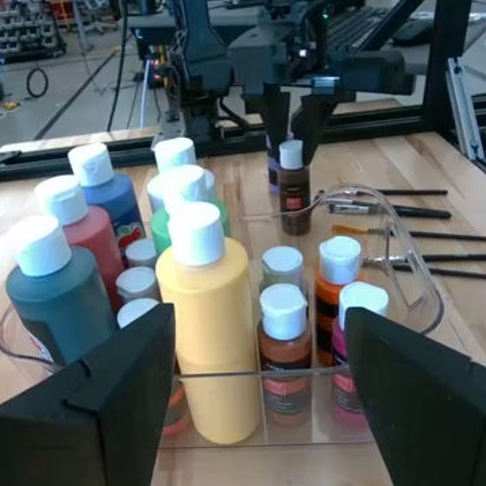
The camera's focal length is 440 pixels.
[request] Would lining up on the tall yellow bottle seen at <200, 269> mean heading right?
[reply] no
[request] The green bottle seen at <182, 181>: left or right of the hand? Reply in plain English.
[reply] Left for the green bottle seen at <182, 181>.
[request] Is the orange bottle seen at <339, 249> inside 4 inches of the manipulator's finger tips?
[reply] no
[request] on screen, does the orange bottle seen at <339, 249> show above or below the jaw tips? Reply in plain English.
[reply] The orange bottle seen at <339, 249> appears above the jaw tips in the image.
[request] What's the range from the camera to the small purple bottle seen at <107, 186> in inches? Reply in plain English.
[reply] I'd estimate 12.3 inches.
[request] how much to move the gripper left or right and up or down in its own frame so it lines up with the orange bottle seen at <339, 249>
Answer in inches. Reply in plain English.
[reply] It's 2.6 inches right and 1.7 inches down.
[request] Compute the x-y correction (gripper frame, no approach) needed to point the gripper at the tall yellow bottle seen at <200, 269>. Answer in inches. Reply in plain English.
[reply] You'd move 0.8 inches left and 1.2 inches down.
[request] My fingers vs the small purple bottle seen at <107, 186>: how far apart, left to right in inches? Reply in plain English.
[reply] Roughly 3.6 inches left.
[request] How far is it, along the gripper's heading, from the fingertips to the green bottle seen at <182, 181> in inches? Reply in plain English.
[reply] 6.1 inches more.
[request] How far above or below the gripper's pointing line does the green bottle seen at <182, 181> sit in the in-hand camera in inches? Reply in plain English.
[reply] Looks like 0.2 inches up.
